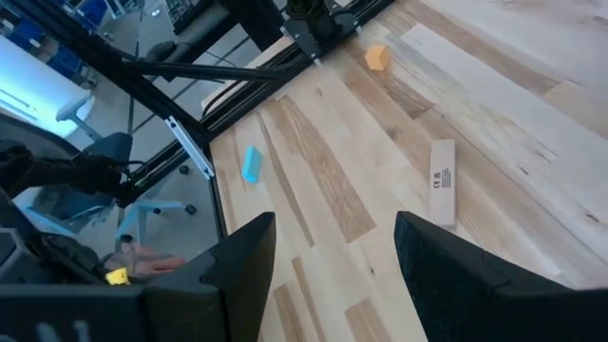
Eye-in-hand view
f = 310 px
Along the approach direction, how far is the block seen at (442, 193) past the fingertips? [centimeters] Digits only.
25
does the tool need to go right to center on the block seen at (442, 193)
yes
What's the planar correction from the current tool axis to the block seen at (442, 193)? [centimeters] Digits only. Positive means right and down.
(16, 10)
